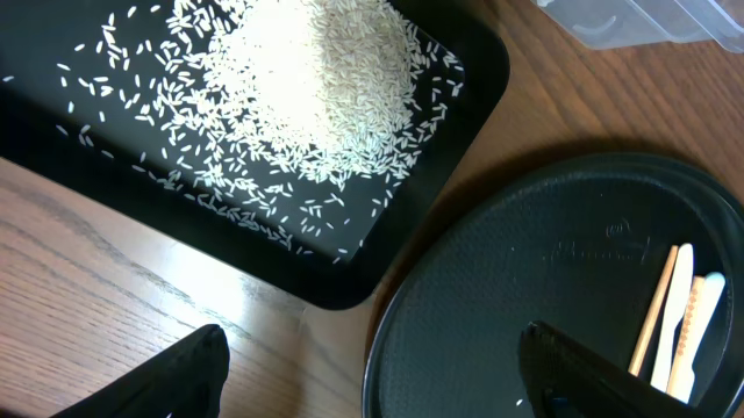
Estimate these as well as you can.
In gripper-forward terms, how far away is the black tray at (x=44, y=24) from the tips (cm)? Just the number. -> 15.3
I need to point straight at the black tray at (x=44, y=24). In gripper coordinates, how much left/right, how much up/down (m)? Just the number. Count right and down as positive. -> -0.177, -0.073
